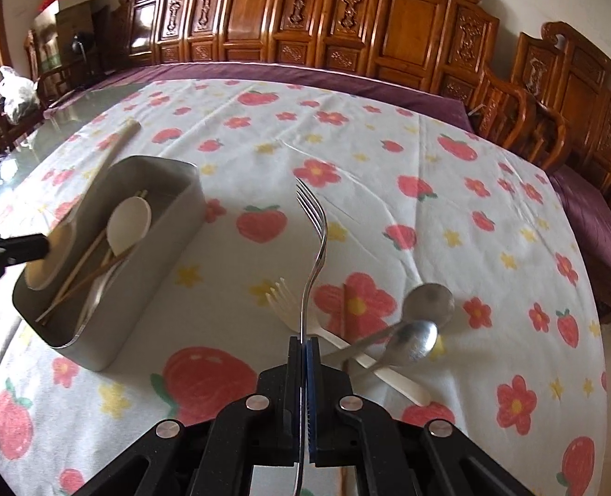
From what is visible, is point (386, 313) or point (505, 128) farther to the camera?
point (505, 128)

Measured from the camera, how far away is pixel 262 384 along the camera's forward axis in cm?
8.6

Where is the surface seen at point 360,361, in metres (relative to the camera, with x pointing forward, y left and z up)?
(0.199, -0.041, -0.084)

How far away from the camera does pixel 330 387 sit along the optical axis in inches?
3.33

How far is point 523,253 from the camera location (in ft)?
0.951

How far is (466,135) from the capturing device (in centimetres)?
48.7

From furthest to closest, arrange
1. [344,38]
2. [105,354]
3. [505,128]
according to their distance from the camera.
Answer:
[344,38] → [505,128] → [105,354]

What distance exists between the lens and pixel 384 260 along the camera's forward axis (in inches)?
10.35

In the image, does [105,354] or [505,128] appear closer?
[105,354]

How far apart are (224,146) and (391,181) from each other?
0.756 ft

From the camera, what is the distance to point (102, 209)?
0.258m

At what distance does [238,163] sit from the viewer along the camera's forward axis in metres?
0.349

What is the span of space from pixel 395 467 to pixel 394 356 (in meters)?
0.158

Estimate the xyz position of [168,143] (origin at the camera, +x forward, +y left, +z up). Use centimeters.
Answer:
(38.4, 20.8, 16.5)

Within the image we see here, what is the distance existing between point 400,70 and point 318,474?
1.247 metres

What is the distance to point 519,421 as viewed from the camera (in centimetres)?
16.3

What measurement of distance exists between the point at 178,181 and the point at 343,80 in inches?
35.25
